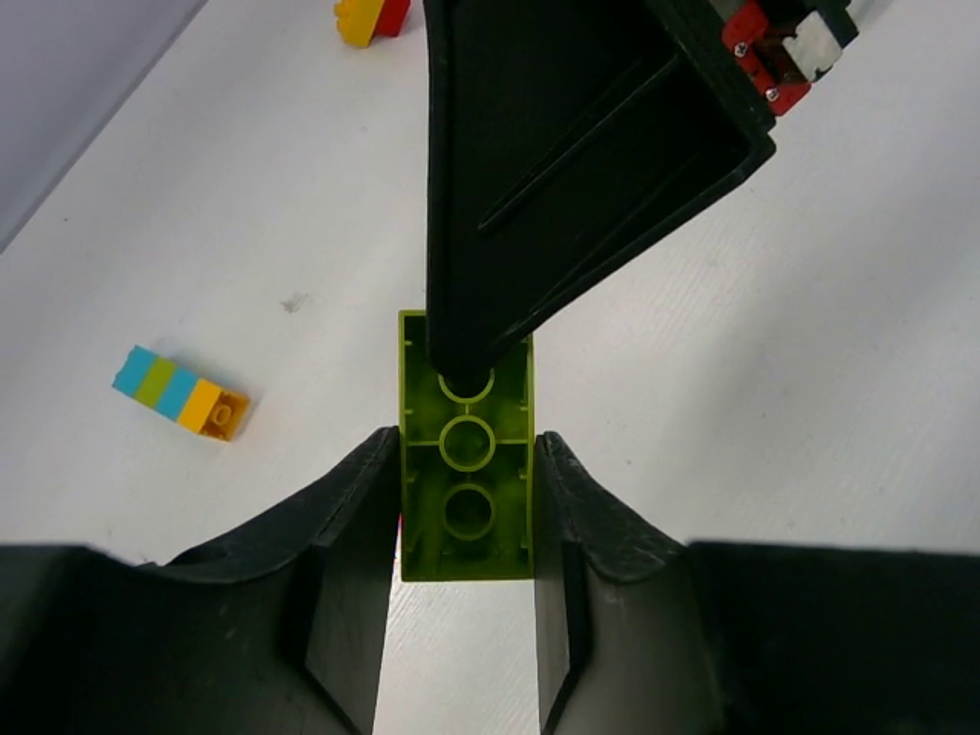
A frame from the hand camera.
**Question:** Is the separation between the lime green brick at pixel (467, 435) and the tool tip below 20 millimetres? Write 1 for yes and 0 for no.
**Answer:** 1

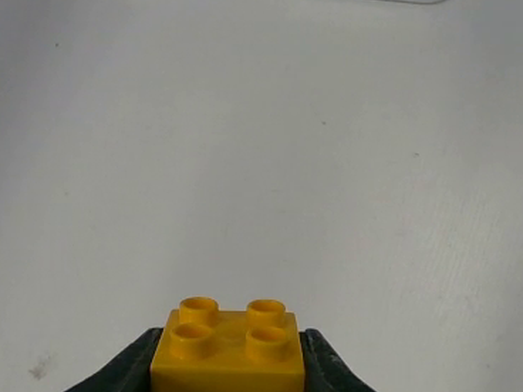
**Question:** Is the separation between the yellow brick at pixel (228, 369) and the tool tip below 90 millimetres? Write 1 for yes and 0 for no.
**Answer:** 1

